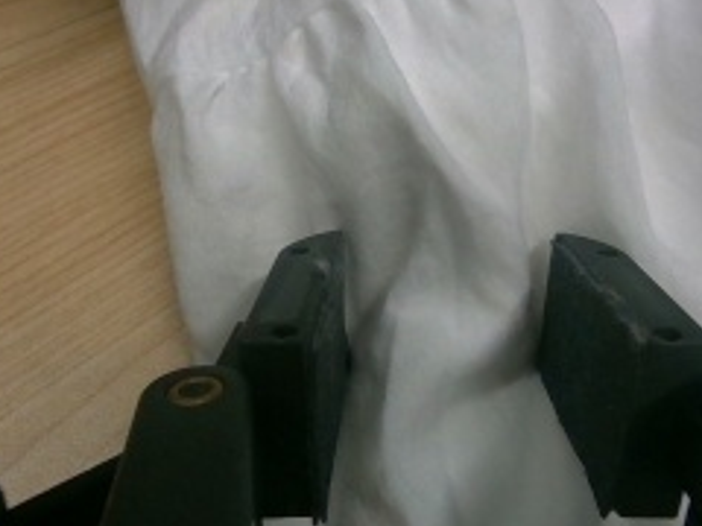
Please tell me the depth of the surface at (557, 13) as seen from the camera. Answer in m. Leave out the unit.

0.120

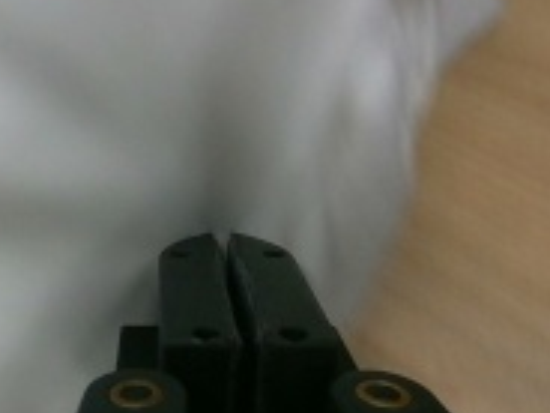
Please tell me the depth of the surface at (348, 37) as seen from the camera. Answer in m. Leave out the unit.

0.155

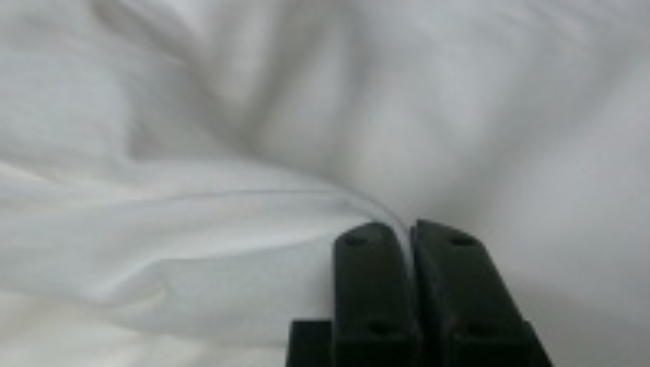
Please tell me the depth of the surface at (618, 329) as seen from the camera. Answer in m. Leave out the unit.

0.166

